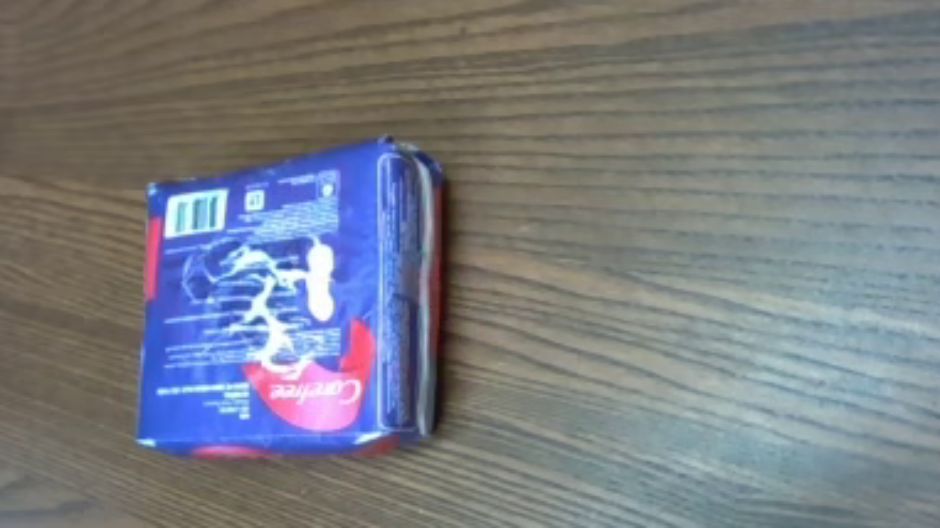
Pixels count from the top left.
1. Any idea how wide the box @ (292,277) is? Tell me briefly.
roughly 5.0 inches
2. please estimate depth for the box @ (292,277)
Tell me briefly.
About 12.4 inches.
3. In the actual world, the box @ (292,277) is how far from the small barcode @ (193,215)? Tell me briefly.
2.5 inches or so.
